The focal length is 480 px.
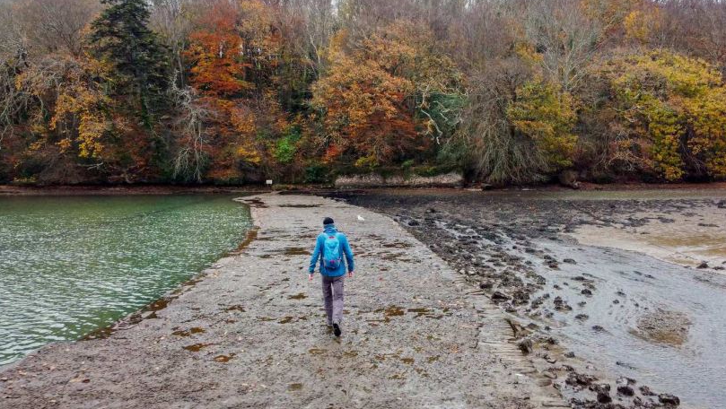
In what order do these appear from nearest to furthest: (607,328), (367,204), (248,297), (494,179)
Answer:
(607,328) → (248,297) → (367,204) → (494,179)

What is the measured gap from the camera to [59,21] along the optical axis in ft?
143

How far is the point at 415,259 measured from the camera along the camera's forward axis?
16.4 m

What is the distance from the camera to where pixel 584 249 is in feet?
59.7

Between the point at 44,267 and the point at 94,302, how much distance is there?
5511 millimetres

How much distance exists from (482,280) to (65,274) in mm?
13167

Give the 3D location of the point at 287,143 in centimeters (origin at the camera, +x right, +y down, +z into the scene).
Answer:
(-743, -602, 4820)

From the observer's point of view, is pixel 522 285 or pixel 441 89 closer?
pixel 522 285

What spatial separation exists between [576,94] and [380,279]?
3546 centimetres

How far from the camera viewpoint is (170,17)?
51.8 m

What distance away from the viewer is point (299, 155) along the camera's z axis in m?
48.0

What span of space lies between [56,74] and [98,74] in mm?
3186

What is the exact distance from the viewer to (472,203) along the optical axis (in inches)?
1296

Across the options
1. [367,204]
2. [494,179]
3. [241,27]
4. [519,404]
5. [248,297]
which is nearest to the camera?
[519,404]

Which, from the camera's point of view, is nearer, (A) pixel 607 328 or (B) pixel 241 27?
(A) pixel 607 328

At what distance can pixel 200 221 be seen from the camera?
2709cm

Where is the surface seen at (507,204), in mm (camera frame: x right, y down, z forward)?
(9717, -31, 32037)

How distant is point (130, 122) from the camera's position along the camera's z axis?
151 ft

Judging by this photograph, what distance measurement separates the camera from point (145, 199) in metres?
38.8

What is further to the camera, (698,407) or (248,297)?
(248,297)

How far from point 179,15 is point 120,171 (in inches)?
699

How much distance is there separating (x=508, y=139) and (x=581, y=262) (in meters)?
24.8

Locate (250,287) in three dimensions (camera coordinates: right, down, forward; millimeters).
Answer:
(-3081, 2289, 13487)
